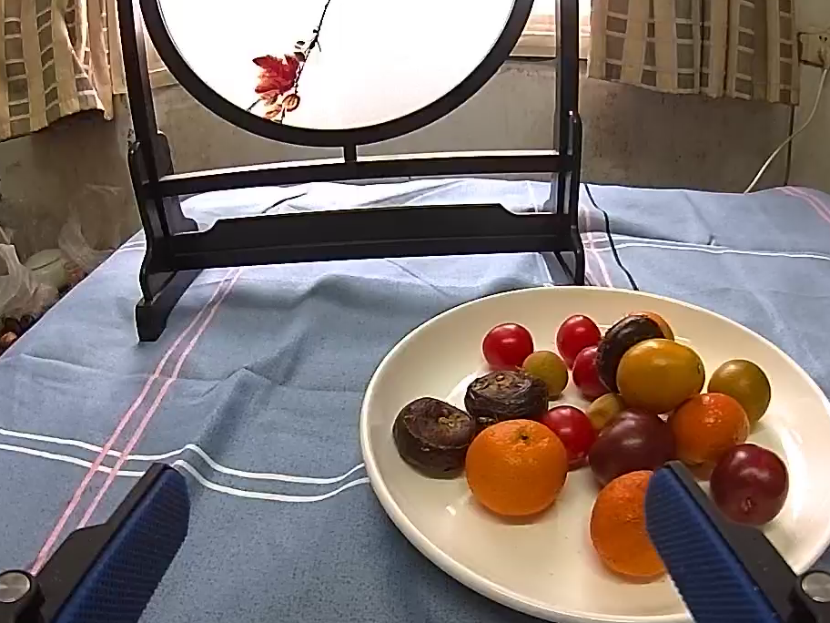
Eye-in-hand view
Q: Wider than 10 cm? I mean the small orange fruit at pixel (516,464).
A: no
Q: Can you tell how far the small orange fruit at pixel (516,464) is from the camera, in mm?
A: 226 mm
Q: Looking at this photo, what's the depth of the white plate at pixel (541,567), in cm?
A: 21.3 cm
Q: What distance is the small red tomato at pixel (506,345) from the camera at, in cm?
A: 32.6 cm
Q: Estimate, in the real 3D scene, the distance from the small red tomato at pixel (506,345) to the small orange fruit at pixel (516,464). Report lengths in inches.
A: 4.3 in
